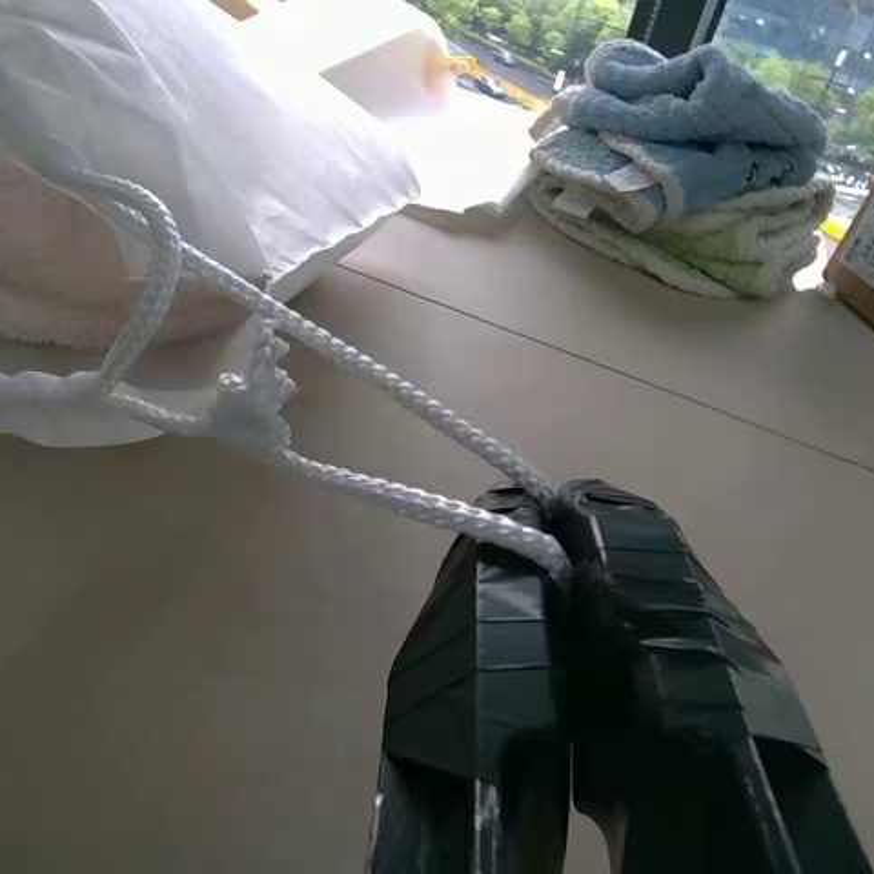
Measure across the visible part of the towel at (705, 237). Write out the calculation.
True size ≈ 13.2 cm
Edges: (568, 235), (817, 239)
Size in pixels = √((817 − 568)² + (239 − 235)²) = 249 px
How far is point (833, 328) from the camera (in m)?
0.355
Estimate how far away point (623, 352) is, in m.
0.287
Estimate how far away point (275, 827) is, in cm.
11.9
